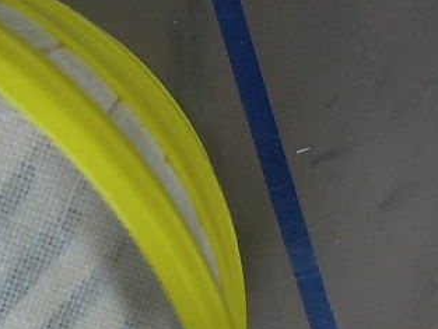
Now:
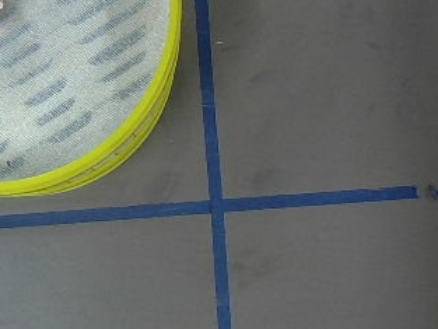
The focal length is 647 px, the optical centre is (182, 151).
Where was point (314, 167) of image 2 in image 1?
out of view
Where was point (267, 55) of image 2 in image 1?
[404, 151]
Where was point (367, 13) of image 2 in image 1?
out of view
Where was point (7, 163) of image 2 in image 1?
out of view
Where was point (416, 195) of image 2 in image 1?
out of view
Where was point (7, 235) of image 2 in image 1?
out of view
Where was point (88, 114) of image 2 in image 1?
out of view
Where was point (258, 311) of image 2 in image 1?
out of view
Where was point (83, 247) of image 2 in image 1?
out of view
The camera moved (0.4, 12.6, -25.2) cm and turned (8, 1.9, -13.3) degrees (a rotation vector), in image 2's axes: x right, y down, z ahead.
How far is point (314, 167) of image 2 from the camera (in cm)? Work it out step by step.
In image 1: out of view, so can't triangulate
Depth ≈ 49.4 cm
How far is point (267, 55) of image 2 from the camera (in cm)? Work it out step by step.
In image 1: (404, 151)
Lens distortion: small
With the camera's turn undone = (404, 151) rotated by (-8, -1.9, 13.3) degrees = (367, 290)
Parallax in y = 290 − 55 = 235 px
Pixels from centre = 290 − 151 = 139 px
Depth = (focal length × move down − pixels from centre × move ahead) ÷ parallax = (647 × 12.6 − 139 × (-25.2)) ÷ 235 = (8152.2 − (-3502.8)) ÷ 235 = 11655 ÷ 235 = 49.6 cm
